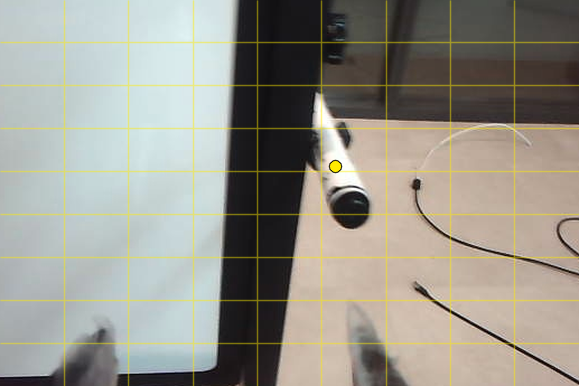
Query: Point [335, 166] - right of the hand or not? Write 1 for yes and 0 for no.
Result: 1
